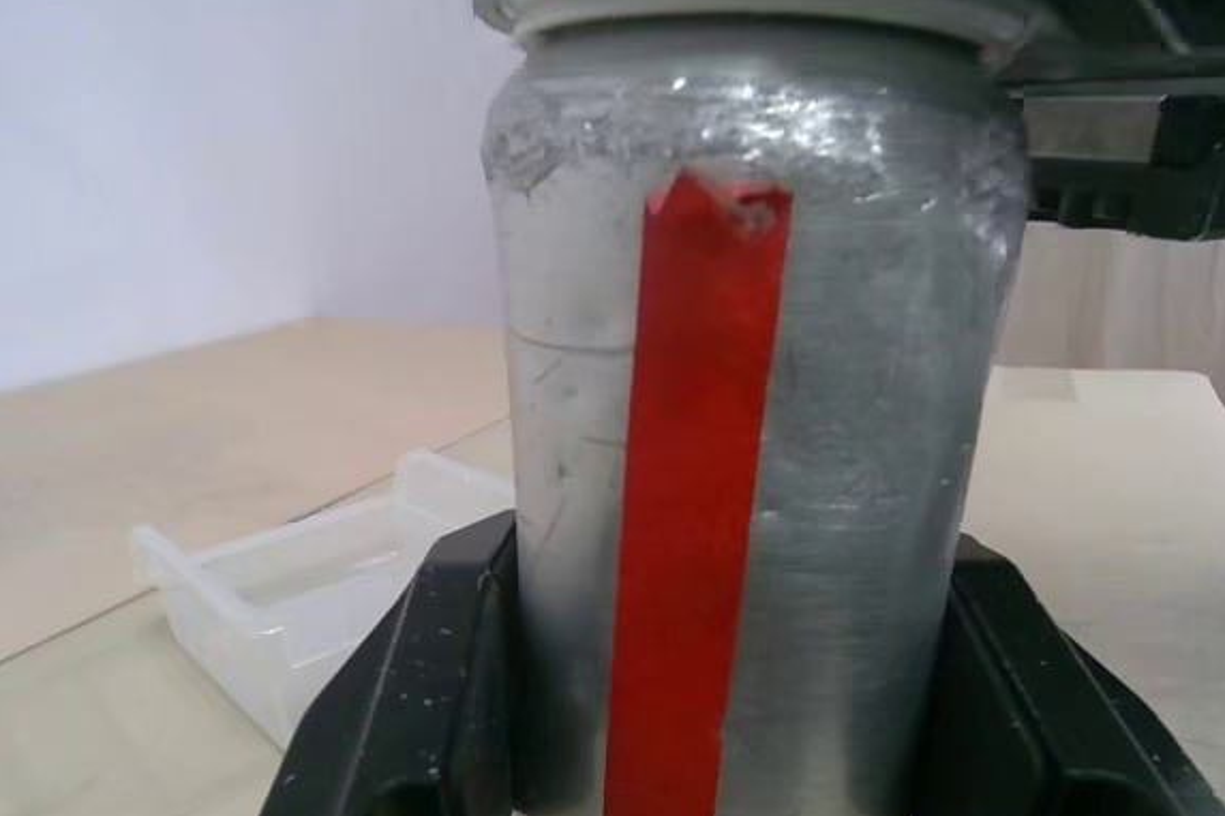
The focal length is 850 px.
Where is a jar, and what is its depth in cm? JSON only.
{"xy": [752, 512], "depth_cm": 6.0}
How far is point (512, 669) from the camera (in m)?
0.080
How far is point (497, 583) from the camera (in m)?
0.077
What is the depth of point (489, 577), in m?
0.077
